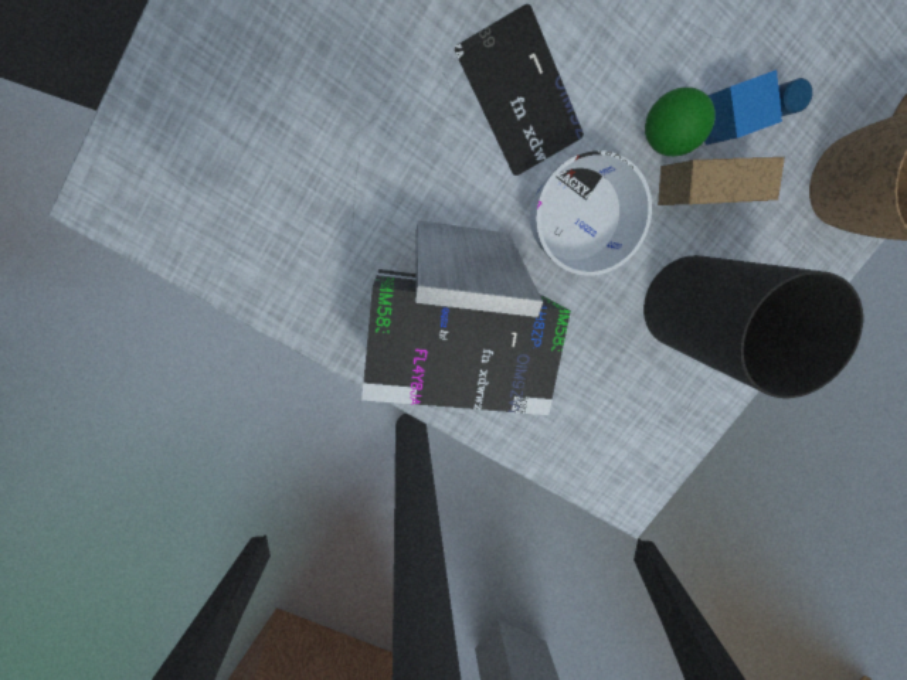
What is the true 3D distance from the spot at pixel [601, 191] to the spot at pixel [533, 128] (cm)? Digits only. 6
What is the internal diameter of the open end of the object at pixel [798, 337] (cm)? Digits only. 7
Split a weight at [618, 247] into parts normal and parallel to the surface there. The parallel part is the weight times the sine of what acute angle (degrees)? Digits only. 81
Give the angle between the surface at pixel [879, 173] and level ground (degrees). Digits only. 89
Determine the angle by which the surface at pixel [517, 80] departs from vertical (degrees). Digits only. 90
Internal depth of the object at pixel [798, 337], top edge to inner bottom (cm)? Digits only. 9
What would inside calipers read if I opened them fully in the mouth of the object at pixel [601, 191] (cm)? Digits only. 7
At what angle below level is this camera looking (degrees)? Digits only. 73
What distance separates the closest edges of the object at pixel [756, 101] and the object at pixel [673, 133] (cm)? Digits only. 1
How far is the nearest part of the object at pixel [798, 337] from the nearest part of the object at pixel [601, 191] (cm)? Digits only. 4
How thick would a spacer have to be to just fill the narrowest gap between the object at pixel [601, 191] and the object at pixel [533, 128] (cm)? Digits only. 1
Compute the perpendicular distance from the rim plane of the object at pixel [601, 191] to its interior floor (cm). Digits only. 3
